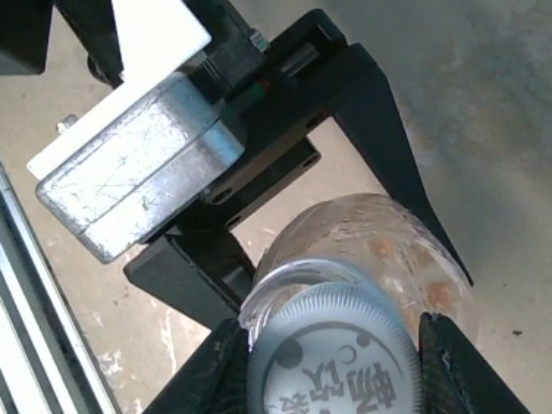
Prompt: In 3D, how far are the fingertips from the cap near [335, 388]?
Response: The gap is 0.7 centimetres.

